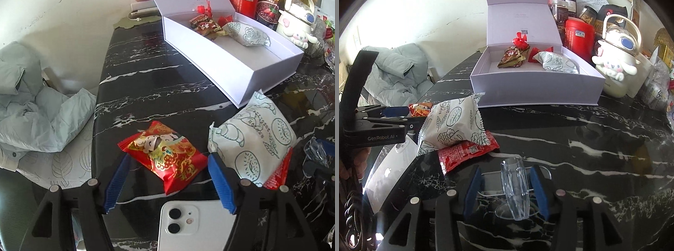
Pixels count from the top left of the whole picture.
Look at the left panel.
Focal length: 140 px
Tell me if the red patterned snack packet at column 167, row 152 would slide into a 0.03 m opening without touching the sides. Reply YES or NO.
NO
How much distance separates the camera from the black marble table at column 151, row 83?
0.206 m
